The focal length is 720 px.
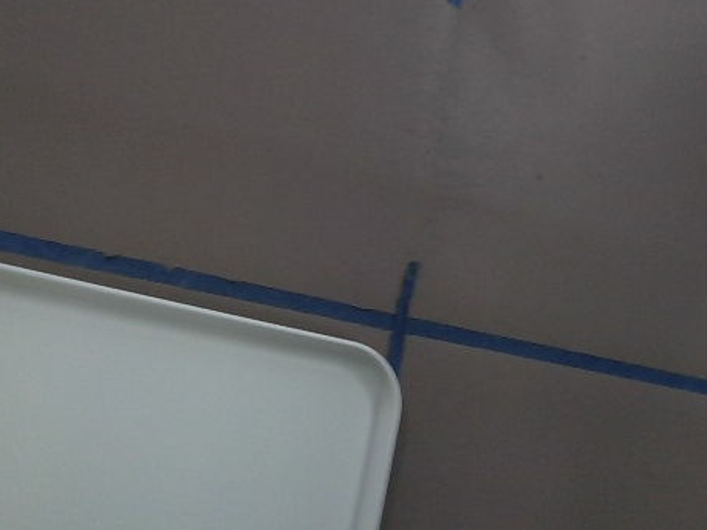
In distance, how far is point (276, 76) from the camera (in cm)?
41.4

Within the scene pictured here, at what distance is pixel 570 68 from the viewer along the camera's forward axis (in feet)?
1.60

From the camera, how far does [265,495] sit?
0.38 metres

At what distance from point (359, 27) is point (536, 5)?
13.2 cm

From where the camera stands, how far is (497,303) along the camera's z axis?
17.38 inches

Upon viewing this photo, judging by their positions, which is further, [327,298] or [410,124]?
[410,124]

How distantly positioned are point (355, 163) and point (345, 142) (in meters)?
0.01

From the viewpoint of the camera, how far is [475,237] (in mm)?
443

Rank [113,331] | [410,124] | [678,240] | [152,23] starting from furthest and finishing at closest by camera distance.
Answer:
[678,240]
[410,124]
[152,23]
[113,331]

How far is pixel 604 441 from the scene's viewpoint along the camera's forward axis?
453 millimetres

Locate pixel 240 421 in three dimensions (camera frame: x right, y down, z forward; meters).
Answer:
(-0.059, 0.082, 0.377)

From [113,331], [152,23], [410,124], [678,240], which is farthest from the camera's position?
[678,240]

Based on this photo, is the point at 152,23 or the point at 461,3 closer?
the point at 152,23

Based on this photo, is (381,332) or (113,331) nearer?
(113,331)

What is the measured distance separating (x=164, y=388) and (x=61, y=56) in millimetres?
182

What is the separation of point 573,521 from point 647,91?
0.30 metres

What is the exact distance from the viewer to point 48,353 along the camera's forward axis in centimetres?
35.2

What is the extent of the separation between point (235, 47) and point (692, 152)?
32.8 centimetres

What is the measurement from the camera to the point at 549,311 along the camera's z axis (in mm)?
454

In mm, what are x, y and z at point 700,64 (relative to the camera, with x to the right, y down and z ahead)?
(254, -148, 528)

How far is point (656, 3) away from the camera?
1.711 ft

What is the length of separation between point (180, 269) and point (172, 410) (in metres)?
0.07

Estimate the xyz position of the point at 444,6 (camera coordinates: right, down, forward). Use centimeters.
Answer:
(5.8, -16.5, 46.0)
